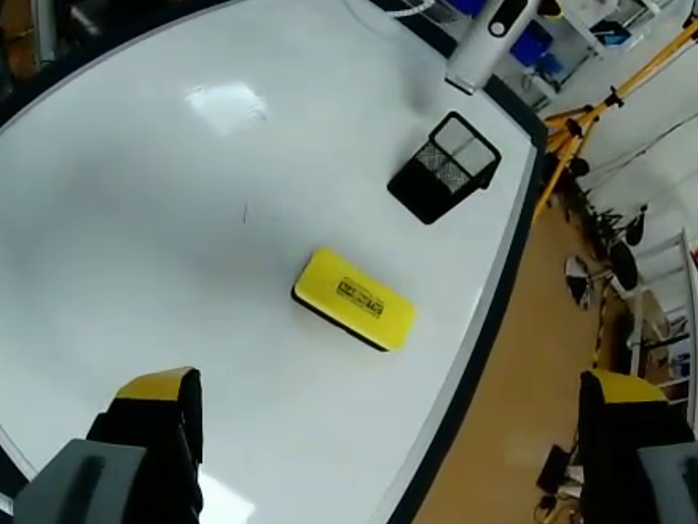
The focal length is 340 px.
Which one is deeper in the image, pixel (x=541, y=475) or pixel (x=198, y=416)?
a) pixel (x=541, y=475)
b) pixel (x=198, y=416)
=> a
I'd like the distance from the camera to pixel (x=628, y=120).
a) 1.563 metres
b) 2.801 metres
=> a
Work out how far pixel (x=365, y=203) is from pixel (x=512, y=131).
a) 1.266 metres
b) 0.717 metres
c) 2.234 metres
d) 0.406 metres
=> d
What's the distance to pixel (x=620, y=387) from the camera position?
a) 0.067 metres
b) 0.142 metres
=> a
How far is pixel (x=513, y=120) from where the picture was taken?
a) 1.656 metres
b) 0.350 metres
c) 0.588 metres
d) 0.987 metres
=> c
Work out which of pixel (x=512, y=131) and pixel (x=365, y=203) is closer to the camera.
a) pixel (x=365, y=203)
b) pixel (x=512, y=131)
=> a
